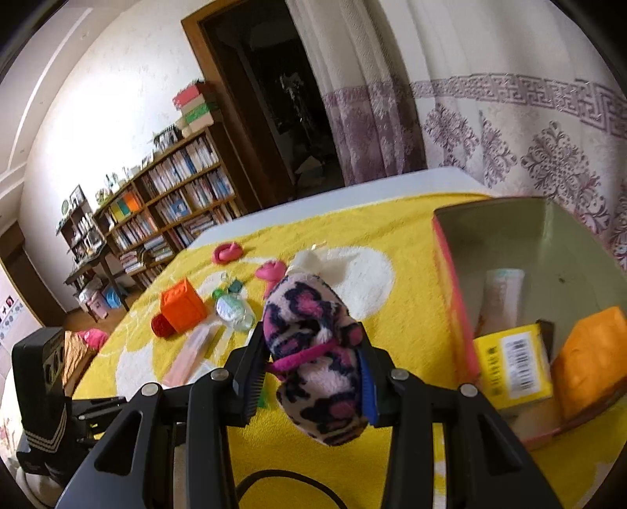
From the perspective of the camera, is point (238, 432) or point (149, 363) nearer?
point (238, 432)

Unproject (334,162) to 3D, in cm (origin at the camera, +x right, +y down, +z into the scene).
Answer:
(40.1, -154.6, 330.8)

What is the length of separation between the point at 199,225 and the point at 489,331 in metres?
1.890

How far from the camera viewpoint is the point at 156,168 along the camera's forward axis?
1.443 m

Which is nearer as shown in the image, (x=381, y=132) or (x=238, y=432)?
(x=238, y=432)

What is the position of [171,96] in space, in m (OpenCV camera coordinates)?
(-1.009, -1.264, 1.226)

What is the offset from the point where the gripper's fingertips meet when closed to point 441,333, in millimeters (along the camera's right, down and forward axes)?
(115, 21, 50)

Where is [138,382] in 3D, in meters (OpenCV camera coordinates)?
(-0.238, 0.162, 0.246)

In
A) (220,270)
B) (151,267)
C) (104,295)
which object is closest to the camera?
(220,270)

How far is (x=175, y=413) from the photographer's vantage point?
63 millimetres

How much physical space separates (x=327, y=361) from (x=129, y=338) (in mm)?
444

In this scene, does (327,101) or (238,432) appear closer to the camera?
(238,432)

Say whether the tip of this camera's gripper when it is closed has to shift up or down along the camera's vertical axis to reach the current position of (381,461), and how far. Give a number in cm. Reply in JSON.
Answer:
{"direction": "down", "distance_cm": 9.1}

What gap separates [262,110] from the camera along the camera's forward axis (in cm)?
240.6

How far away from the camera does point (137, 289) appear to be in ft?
7.449

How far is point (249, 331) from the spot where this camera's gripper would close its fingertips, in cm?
16.2

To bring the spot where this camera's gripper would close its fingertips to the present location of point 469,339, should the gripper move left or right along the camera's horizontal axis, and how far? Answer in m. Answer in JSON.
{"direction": "right", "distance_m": 0.090}

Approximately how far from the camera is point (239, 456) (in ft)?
0.471

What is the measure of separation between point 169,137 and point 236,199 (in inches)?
28.97

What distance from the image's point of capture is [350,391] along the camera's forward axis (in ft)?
0.269

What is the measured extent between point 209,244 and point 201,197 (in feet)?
3.929

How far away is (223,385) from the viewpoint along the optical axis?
0.072 m

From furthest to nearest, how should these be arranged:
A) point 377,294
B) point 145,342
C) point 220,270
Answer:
point 220,270, point 145,342, point 377,294

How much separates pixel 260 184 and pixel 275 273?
1.543 m

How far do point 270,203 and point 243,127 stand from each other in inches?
24.53

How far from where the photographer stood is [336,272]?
0.306m

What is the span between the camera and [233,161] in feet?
4.887
